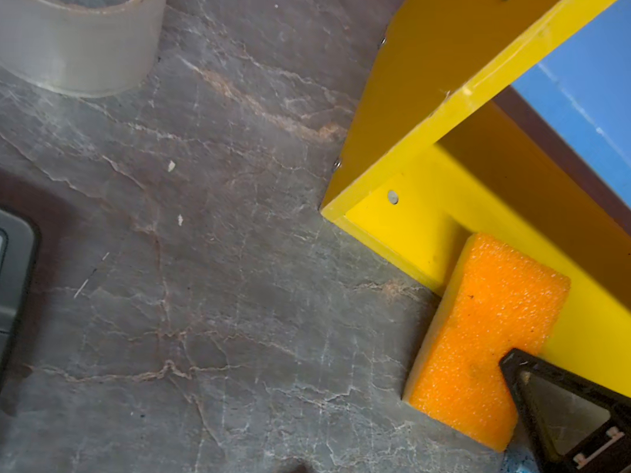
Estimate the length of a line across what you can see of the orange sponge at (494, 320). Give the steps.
True size ≈ 11.4 cm
Edges: (451, 426), (522, 254)
Size in pixels = √((522 − 451)² + (426 − 254)²) = 186 px
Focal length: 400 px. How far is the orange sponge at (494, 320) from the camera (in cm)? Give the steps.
Depth = focal length × true size / size in pixels = 400 × 11.4 / 186 = 24.5 cm
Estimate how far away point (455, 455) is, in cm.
26.9
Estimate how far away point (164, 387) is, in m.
0.190
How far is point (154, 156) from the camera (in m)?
0.213
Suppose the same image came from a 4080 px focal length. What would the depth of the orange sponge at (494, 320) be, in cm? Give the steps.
Depth = focal length × true size / size in pixels = 4080 × 11.4 / 186 = 250.1 cm
